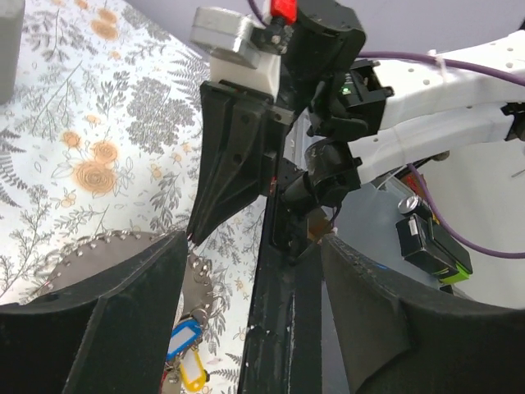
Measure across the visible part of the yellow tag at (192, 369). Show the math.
Real size ≈ 2.2 cm
Edges: (181, 374), (202, 366)
Size in the image = sqrt((202 - 181)^2 + (374 - 366)^2) = 22 px
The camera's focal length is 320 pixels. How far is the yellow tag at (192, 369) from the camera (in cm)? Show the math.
Distance = focal length * real size / size in the image = 320 * 2.2 / 22 = 32.0 cm
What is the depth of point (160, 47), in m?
0.568
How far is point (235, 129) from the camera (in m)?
0.251
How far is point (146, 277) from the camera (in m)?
0.095
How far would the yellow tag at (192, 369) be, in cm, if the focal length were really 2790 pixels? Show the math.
Distance = focal length * real size / size in the image = 2790 * 2.2 / 22 = 279.0 cm
